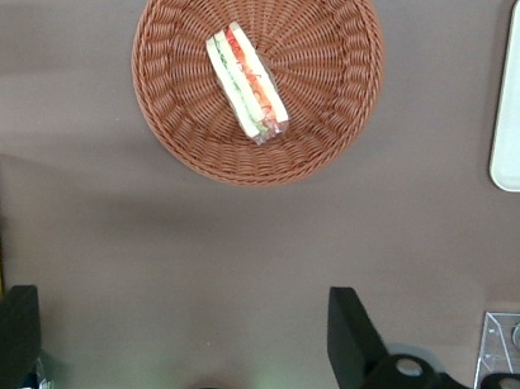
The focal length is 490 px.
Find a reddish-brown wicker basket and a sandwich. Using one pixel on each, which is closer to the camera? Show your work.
Reddish-brown wicker basket: at (322, 31), depth: about 60.4 cm
Sandwich: at (246, 84), depth: about 54.1 cm
Depths: 54.1 < 60.4
Closer: sandwich
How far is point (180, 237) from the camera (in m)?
0.69
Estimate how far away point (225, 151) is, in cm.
63.2
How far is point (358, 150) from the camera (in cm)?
65.4
